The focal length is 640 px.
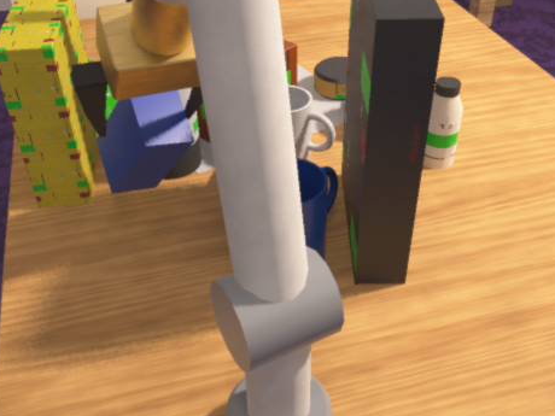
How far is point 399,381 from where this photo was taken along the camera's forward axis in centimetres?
57.1

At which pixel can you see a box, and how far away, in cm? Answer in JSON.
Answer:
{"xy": [47, 94], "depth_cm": 68.3}

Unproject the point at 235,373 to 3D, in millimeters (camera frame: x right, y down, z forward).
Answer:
(-37, 149, 582)

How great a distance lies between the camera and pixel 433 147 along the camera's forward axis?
2.635 feet

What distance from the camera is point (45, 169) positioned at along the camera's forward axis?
74.0 cm

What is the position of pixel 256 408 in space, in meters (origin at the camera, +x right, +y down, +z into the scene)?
(-0.016, 0.150, 0.484)

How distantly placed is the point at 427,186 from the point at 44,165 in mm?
455

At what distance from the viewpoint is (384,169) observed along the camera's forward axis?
22.53 inches

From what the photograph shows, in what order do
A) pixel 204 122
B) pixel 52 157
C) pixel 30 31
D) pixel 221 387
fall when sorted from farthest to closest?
1. pixel 204 122
2. pixel 52 157
3. pixel 30 31
4. pixel 221 387

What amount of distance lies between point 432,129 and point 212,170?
0.28 metres

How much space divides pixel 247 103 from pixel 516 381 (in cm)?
38.2

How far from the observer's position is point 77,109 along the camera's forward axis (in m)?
0.75

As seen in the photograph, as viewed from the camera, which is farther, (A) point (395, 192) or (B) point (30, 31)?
(B) point (30, 31)

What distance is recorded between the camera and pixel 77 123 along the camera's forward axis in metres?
0.74

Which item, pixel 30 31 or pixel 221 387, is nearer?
pixel 221 387

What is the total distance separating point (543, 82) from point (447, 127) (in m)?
0.32

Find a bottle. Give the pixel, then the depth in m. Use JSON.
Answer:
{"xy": [443, 123], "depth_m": 0.778}

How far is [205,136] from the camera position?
2.865 ft

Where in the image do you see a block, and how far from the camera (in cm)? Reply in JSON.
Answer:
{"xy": [144, 141], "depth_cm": 60.8}

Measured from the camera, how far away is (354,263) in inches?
26.20
